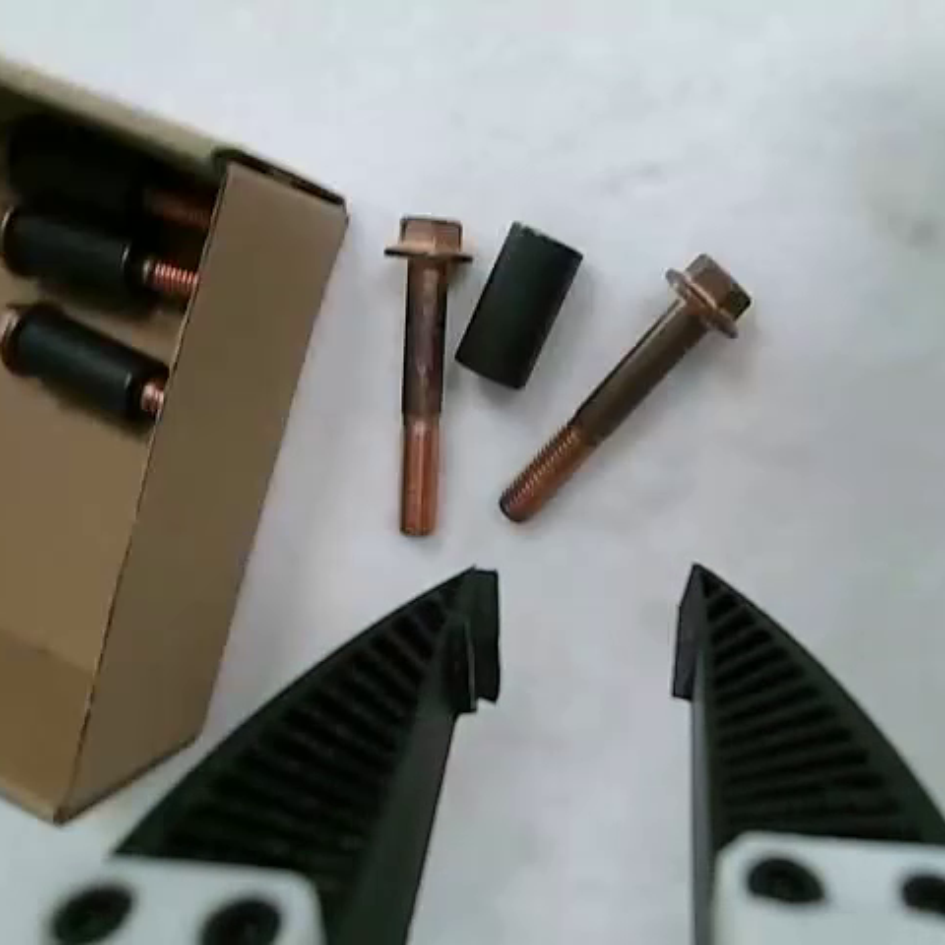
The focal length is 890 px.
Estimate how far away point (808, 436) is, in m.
0.21
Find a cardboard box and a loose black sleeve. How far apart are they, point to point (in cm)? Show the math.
Cardboard box: at (209, 495), depth ≈ 21.8 cm
Loose black sleeve: at (518, 304), depth ≈ 20.9 cm
Offset across the image ≈ 8.8 cm
Depth offset = 21.8 - 20.9 = 0.9 cm
Total distance = √(offset across the image² + depth offset²) = √(8.8² + 0.9²) = 8.8 cm
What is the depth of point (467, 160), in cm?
22.6
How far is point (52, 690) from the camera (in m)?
0.24
